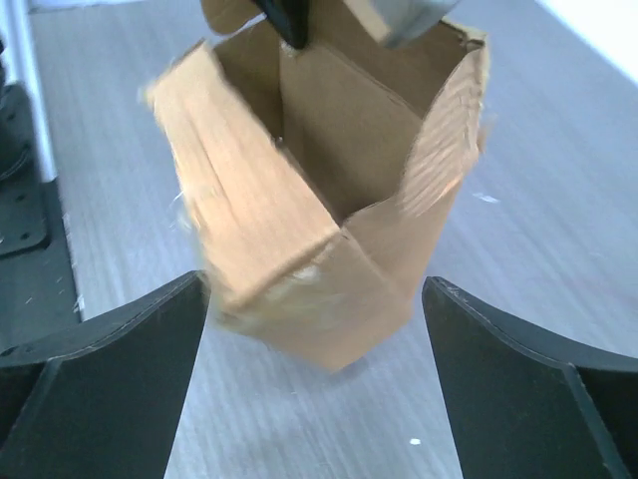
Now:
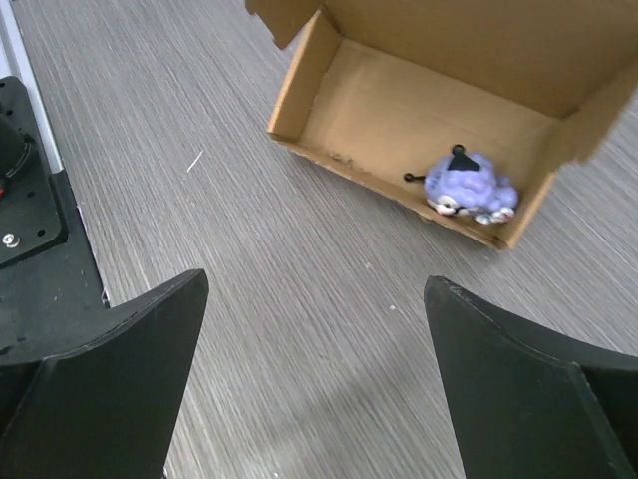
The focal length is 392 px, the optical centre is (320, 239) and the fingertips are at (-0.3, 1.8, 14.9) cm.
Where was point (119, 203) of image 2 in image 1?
[105, 218]
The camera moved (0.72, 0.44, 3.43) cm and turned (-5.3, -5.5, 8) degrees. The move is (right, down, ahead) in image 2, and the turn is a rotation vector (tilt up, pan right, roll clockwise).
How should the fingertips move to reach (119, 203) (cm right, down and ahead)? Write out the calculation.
In image 1: (105, 218)
Lens distortion: small
Without the rotation = (105, 218) rotated by (5.3, 5.5, -8) degrees = (147, 210)
Parallax in x = 147 − 119 = 28 px
Pixels from centre = 147 − 320 = -173 px
Depth = (focal length × move right − pixels from centre × move ahead) ÷ parallax = (392 × 0.72 − (-173) × 3.43) ÷ 28 = (282.24 − (-593.39)) ÷ 28 = 875.63 ÷ 28 = 31.3 cm
Right of the camera ≈ -16.3 cm
Down from the camera ≈ -2.9 cm
From the fingertips = (right, down, depth) − fingertips = (-16.3, -2.9, 31.3) − (-0.3, 1.8, 14.9) = (-16.0, -4.7, 16.4) cm
Between the fingers? no
